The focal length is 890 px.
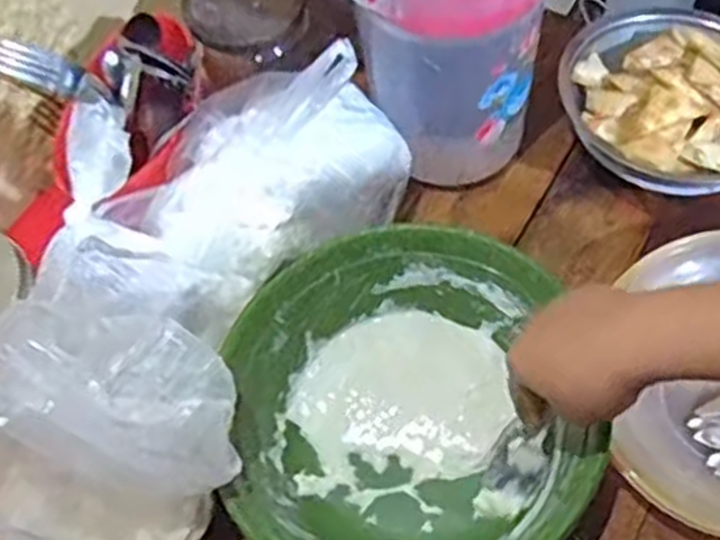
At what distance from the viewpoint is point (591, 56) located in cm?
65.9

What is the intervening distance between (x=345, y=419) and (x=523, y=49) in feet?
0.905

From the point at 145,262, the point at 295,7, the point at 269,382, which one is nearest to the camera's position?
the point at 145,262

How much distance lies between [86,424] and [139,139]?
9.05 inches

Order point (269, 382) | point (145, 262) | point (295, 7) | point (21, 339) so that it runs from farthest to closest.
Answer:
point (295, 7) > point (269, 382) > point (145, 262) > point (21, 339)

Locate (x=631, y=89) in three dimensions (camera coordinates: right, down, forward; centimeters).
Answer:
(19.9, -13.2, 63.7)

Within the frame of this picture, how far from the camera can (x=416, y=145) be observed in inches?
25.91

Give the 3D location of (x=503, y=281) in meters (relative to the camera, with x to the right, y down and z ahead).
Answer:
(0.097, 0.008, 0.588)

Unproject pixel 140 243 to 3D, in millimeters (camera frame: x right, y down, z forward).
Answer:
(-128, -14, 553)

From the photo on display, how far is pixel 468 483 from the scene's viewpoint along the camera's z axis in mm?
587

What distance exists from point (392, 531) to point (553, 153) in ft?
1.050

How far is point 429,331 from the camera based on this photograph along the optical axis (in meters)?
0.640

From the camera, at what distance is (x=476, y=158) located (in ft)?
2.168

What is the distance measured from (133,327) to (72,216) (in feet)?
0.224

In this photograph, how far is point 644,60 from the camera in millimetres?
641

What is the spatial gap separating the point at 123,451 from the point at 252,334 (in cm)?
14.5

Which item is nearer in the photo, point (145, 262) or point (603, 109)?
point (145, 262)

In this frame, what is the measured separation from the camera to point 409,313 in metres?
0.637

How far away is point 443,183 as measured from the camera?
681mm

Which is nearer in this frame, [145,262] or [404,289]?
[145,262]

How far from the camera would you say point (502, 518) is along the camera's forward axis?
56.4 cm

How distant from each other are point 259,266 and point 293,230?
0.106ft

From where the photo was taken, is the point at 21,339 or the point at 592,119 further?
the point at 592,119
